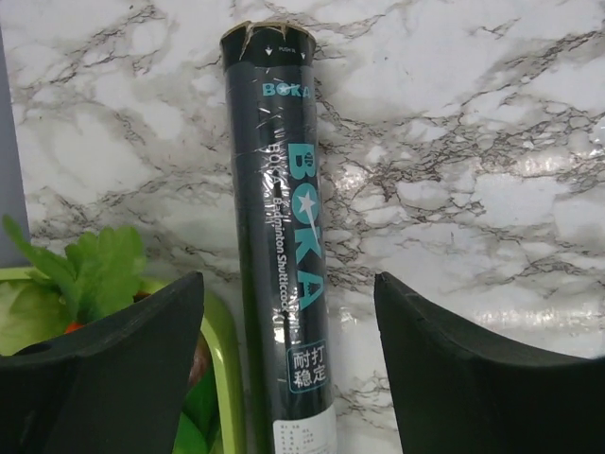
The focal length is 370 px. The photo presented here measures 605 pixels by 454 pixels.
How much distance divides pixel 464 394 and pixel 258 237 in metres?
0.200

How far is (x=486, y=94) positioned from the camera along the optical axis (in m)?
0.274

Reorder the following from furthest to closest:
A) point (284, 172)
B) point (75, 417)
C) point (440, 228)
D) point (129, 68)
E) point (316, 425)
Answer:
1. point (129, 68)
2. point (440, 228)
3. point (316, 425)
4. point (284, 172)
5. point (75, 417)

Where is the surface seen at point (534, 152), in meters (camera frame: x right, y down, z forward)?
(0.170, -0.058, 0.272)

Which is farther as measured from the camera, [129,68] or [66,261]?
[129,68]

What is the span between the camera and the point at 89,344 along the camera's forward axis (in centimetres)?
7.6

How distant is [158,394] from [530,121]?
295 millimetres

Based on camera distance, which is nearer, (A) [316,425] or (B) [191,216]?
(A) [316,425]

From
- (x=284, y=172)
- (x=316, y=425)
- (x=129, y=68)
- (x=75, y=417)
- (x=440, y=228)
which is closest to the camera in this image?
(x=75, y=417)

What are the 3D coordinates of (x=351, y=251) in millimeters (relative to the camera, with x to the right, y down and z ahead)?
(38, 16, 309)

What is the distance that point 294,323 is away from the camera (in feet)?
0.850

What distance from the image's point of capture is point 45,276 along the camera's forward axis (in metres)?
0.277

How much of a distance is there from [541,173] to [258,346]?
24.4cm

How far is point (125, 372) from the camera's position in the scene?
0.275 feet

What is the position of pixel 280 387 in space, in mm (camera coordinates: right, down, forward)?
(-18, 111, 263)

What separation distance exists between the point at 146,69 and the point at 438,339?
0.344 metres

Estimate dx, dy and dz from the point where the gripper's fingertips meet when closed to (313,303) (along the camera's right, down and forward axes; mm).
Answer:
(12, 32, 114)

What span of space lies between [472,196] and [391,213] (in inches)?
2.44

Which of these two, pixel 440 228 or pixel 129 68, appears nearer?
pixel 440 228

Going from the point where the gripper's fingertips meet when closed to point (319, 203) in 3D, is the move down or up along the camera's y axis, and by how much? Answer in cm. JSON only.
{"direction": "up", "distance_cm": 3.9}

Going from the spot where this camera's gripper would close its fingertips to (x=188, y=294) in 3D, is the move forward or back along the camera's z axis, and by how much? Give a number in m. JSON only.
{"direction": "back", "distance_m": 0.020}

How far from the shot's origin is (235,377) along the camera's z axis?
28.6 cm

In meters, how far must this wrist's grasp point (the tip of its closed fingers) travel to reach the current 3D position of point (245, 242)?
0.121

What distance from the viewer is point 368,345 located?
31.5cm

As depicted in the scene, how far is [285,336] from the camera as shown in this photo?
26.0 centimetres

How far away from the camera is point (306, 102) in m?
0.254

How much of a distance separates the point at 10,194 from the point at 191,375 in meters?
0.281
